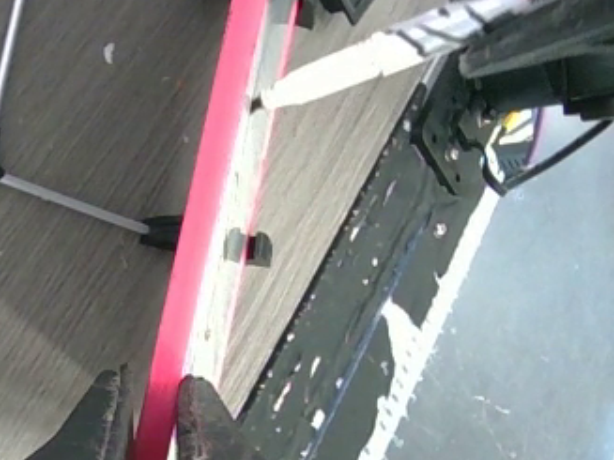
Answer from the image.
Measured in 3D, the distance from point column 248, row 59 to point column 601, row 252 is 74 cm.
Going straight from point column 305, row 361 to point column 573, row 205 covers 38 cm.
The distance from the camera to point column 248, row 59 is 15 cm.
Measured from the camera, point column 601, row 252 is 83 cm away.
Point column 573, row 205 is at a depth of 79 cm.
